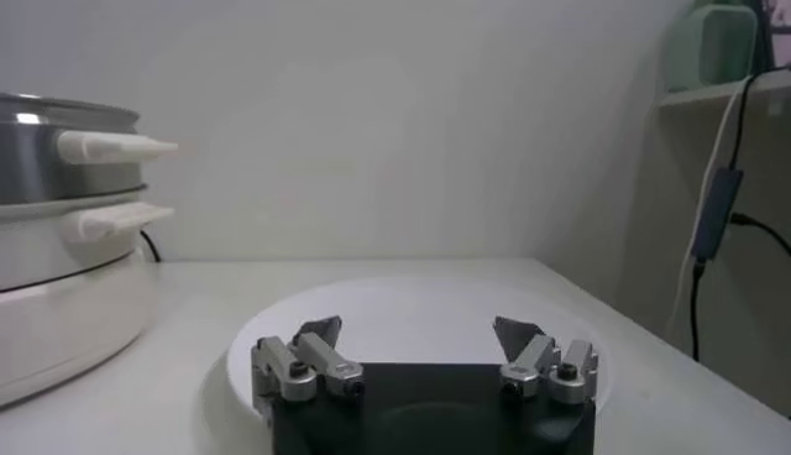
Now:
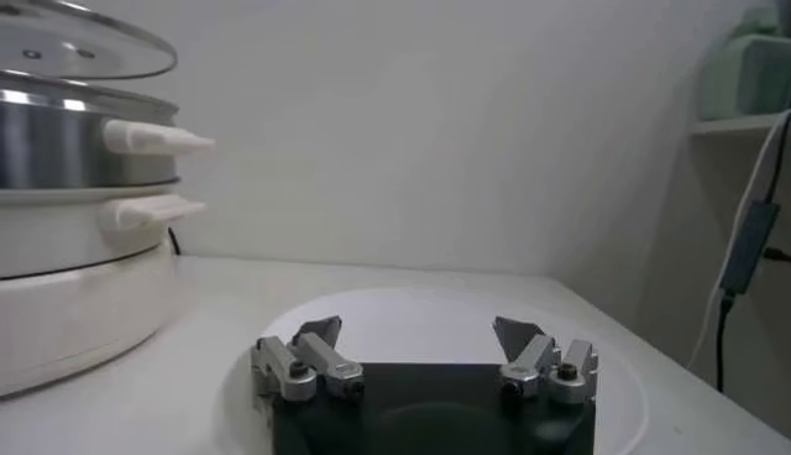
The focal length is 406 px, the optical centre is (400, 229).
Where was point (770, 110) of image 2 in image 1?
[731, 79]
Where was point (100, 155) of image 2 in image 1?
[57, 167]
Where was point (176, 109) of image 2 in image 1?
[136, 116]
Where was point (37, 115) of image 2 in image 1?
out of view
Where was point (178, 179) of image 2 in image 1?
[145, 186]
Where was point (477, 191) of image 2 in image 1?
[453, 177]
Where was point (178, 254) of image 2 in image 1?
[157, 260]
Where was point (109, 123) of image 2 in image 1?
[62, 134]
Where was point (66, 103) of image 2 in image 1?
[18, 117]
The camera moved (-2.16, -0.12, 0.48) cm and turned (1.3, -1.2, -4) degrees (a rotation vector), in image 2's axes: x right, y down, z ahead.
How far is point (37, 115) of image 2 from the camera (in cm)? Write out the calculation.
Match in image 1: out of view, so can't triangulate
Depth by eye ≈ 26.1 cm
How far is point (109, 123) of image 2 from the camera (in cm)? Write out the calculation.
Match in image 1: (62, 134)
Lens distortion: small
Without the rotation = (62, 134) rotated by (-1.3, 1.2, 4) degrees = (85, 123)
Disparity in x = 85 - 109 = -24 px
Pixels from centre = 85 - 400 = -315 px
Depth = (focal length · move right - pixels from centre · move ahead) / disparity = (406 · (-2.16) - (-315) · 0.48) / (-24) = (-876.96 - (-151.2)) / (-24) = -725.76 / (-24) = 30.2 cm
